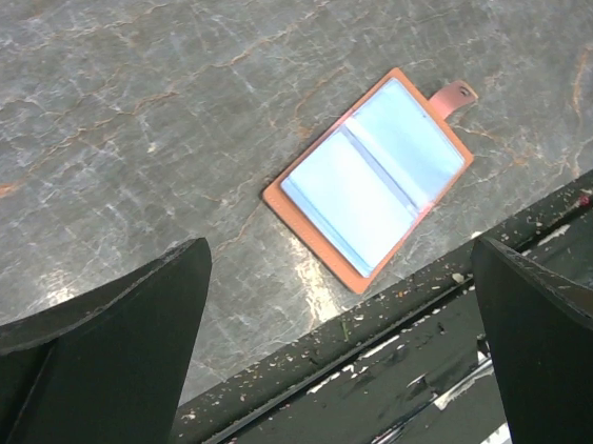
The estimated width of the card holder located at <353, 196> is 0.101 m.
